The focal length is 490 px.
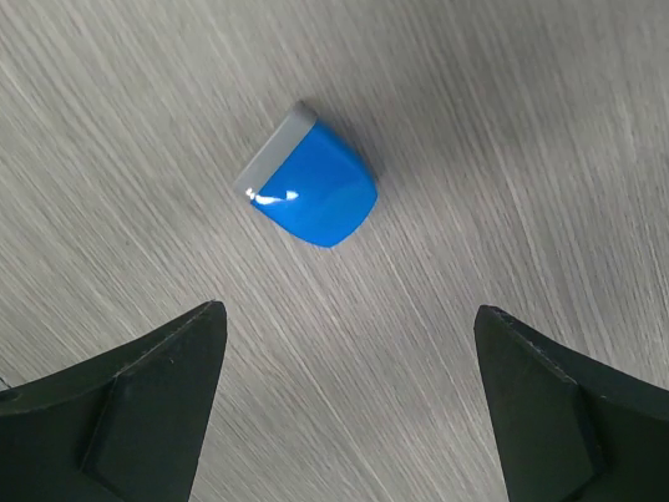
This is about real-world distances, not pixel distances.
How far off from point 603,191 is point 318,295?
14.3cm

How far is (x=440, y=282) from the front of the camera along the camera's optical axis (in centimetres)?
24.0

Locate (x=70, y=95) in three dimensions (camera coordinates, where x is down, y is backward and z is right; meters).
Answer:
(-0.065, -0.207, -0.110)

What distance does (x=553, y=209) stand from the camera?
0.729 feet

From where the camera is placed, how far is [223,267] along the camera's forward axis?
0.240 metres

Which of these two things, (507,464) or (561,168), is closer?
(507,464)

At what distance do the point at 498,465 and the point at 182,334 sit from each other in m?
0.251

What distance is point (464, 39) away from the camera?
0.633 feet

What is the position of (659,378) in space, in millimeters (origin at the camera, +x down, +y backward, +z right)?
(71, -263, 182)

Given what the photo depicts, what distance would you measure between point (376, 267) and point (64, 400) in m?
0.174

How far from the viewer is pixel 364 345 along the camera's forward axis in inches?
10.13

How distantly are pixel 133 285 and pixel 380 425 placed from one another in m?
0.156

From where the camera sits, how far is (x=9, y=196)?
22.7 cm

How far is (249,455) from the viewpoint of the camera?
29.4cm

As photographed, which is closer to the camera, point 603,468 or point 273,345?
point 603,468

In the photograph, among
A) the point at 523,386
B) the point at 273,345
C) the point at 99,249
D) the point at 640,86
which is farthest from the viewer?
the point at 273,345

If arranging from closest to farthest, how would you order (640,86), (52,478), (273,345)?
(52,478) → (640,86) → (273,345)

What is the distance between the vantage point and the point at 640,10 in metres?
0.186

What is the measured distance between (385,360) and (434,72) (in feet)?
0.482

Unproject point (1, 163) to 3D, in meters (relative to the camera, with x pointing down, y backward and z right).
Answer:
(-0.039, -0.221, -0.147)

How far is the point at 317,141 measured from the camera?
191 mm

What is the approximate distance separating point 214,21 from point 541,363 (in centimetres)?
17.4
